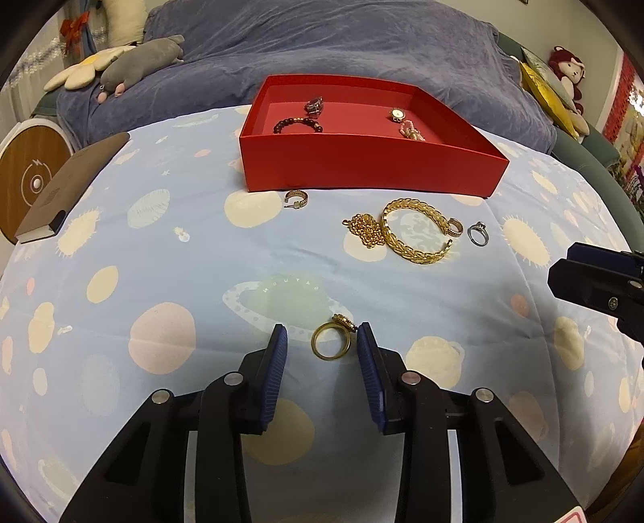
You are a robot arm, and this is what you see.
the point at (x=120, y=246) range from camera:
15.1 cm
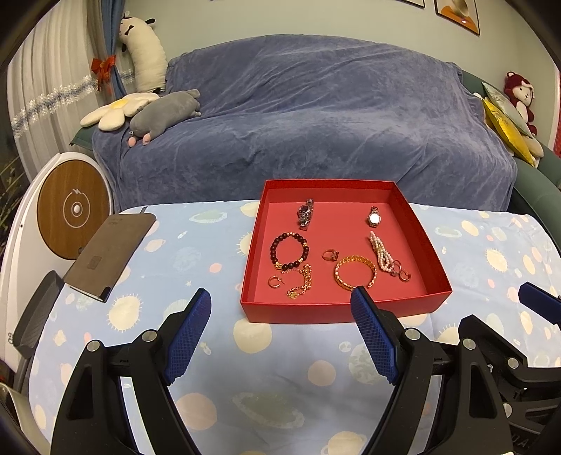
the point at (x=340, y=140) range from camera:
71.3 cm
